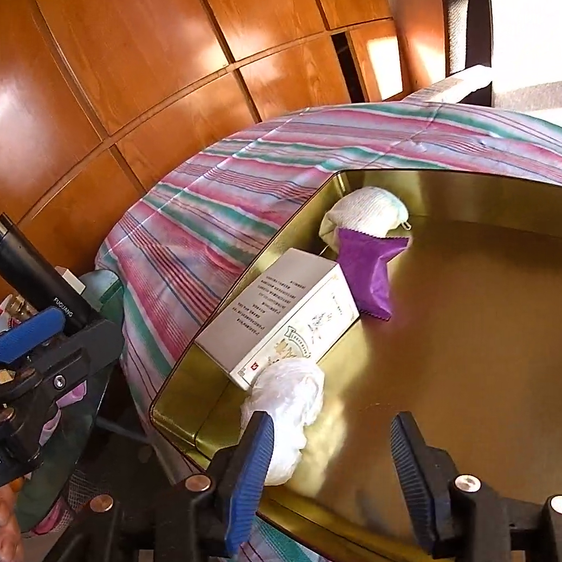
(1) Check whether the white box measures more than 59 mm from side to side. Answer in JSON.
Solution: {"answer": true}
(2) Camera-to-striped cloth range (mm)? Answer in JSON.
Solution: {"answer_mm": 410}
